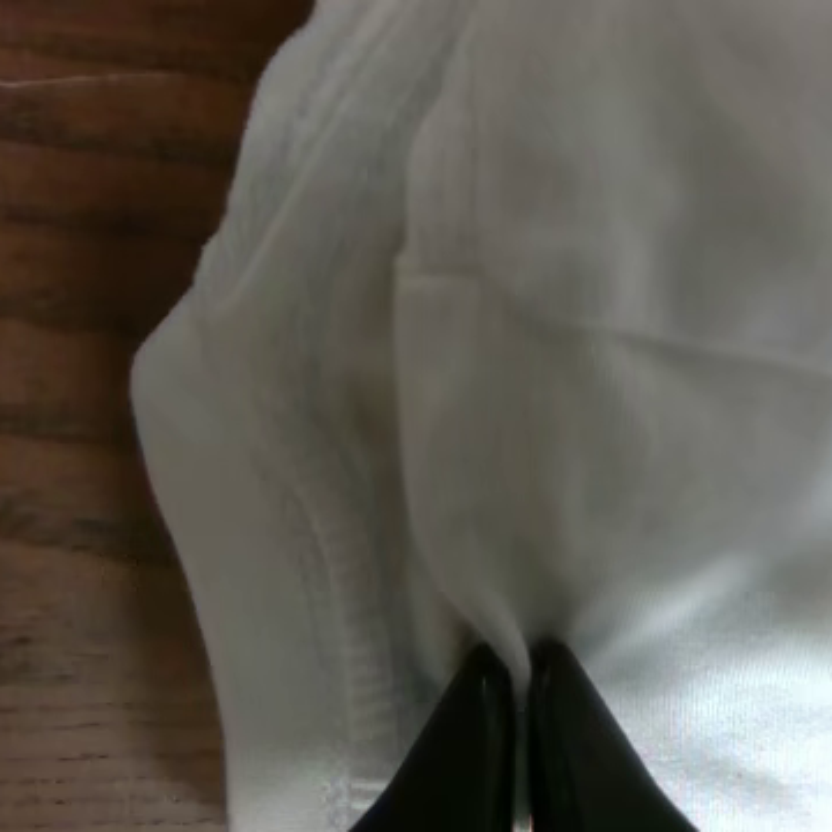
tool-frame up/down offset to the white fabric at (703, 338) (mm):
41 up
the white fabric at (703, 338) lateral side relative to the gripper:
right
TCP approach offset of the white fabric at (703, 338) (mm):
13
